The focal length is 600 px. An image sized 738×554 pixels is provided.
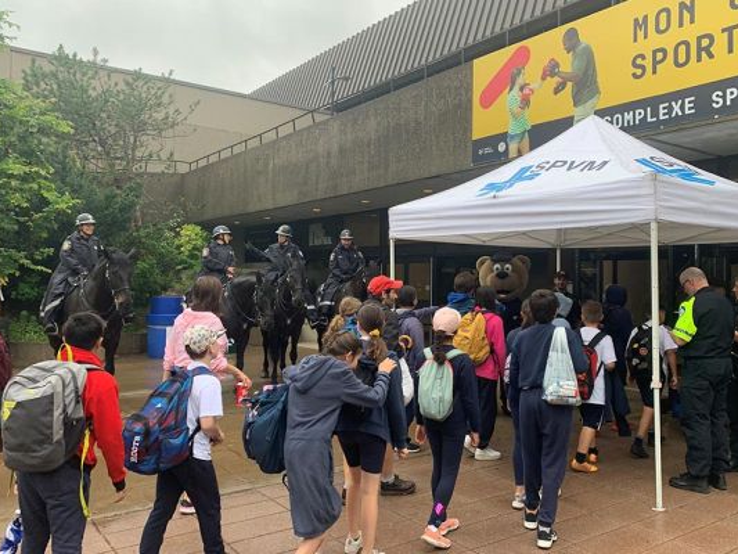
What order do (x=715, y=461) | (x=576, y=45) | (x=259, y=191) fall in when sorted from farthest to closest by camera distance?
1. (x=259, y=191)
2. (x=576, y=45)
3. (x=715, y=461)

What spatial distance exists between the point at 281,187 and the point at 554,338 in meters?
12.8

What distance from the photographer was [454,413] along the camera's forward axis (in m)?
4.01

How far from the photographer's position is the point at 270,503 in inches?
197

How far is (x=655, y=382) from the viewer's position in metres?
4.67

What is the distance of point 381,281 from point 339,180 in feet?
27.5

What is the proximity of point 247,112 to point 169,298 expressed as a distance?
751 inches

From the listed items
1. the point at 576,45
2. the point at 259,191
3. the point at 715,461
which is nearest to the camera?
the point at 715,461

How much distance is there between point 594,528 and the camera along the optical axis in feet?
14.3

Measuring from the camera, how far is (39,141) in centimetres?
1159

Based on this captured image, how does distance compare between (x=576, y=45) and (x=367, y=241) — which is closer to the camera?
(x=576, y=45)

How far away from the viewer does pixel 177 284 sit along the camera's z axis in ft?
56.3

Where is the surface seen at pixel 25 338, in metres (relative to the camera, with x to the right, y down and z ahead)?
(-7.47, 1.34, 13.29)

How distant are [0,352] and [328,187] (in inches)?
373

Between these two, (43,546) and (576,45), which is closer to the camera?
(43,546)

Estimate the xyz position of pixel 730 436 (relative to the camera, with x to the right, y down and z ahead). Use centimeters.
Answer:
(347, 154, 572)

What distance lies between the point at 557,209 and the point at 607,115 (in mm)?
3588

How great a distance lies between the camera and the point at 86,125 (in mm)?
18916

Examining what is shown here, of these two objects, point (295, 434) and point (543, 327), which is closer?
point (295, 434)

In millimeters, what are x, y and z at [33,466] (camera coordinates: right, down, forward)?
(-1560, 880, 2844)

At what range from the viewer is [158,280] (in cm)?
1649

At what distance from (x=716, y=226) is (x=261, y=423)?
13.2 ft

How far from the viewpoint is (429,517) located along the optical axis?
4.38m
